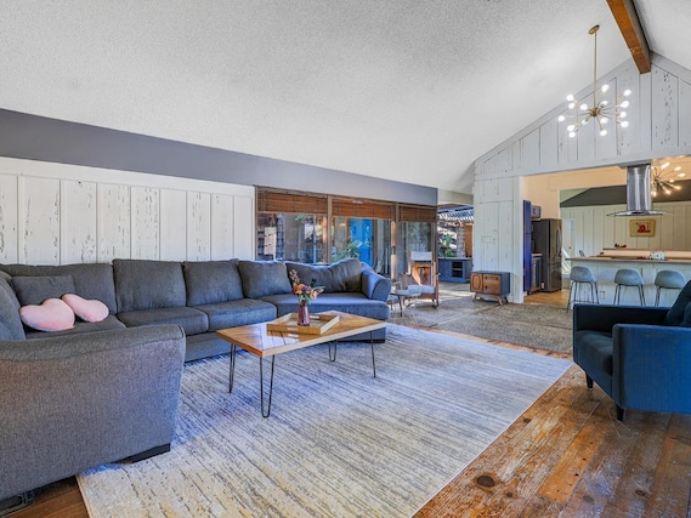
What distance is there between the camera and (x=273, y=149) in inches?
203

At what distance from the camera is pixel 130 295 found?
373 cm

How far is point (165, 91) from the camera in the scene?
375cm

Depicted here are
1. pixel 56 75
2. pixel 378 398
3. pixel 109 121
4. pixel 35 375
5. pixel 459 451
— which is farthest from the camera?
pixel 109 121

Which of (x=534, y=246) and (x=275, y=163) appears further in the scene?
(x=534, y=246)

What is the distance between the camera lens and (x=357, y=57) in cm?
395

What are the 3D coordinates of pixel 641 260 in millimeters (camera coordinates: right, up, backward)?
(4602, -20, -5427)

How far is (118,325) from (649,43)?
751cm

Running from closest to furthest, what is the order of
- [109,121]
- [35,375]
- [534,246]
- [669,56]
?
[35,375] → [109,121] → [669,56] → [534,246]

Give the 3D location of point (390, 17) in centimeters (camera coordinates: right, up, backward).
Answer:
(45, 237, -356)

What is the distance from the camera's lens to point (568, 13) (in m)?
4.18

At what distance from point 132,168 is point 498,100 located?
5.13m

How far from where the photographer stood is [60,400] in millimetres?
1649

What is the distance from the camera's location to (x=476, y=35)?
4098 mm

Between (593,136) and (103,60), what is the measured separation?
22.3 ft

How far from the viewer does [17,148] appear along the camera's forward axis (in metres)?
3.63

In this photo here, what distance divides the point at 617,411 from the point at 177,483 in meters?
2.63

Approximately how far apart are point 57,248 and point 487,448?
429 cm

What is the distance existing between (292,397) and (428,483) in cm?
129

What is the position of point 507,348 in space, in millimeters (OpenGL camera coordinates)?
(1774, -984, -3903)

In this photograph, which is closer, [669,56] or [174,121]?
[174,121]

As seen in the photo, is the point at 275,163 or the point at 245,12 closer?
the point at 245,12

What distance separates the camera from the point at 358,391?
9.25ft
